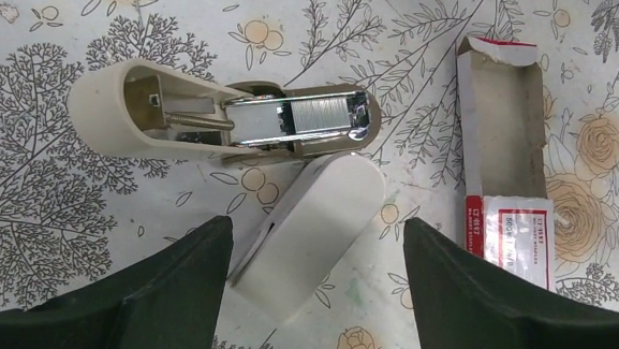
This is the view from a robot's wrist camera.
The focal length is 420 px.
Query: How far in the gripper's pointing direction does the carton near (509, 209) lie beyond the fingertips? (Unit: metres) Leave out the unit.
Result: 0.015
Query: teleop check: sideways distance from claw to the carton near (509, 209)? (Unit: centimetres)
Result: right: 7.8
